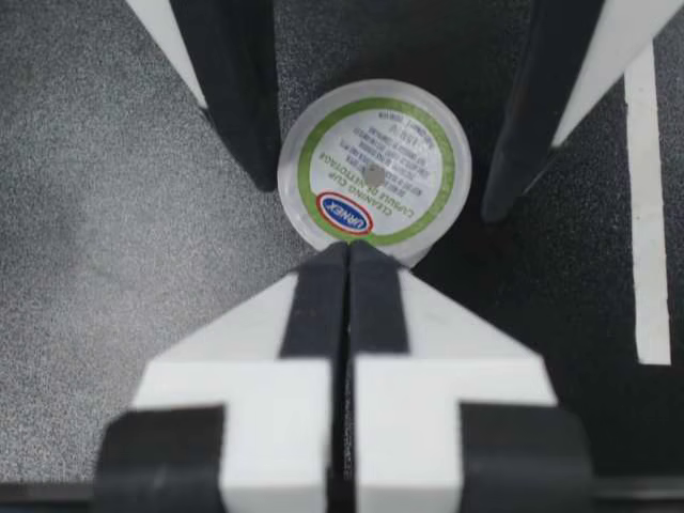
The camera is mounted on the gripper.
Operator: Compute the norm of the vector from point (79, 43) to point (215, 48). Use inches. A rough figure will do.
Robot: 6 inches
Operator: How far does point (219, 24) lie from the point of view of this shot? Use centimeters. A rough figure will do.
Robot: 12 centimeters
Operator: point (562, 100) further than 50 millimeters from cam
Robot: yes
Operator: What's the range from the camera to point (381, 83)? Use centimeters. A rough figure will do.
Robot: 18 centimeters
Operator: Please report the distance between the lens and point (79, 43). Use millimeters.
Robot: 243 millimeters
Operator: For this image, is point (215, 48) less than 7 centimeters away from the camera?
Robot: no
